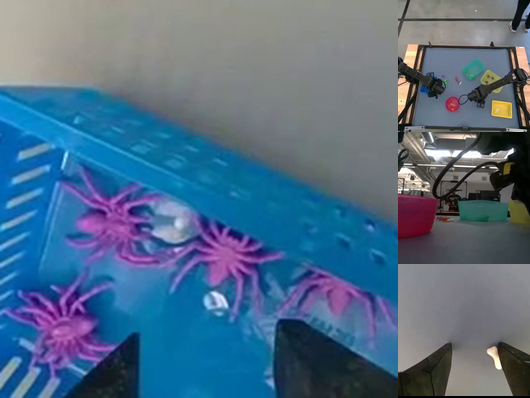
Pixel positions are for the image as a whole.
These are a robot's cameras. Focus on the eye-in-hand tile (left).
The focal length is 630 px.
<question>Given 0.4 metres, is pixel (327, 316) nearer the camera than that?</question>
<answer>Yes</answer>
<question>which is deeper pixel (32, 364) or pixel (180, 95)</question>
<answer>Pixel (32, 364)</answer>
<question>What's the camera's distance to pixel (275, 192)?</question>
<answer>0.134 metres</answer>
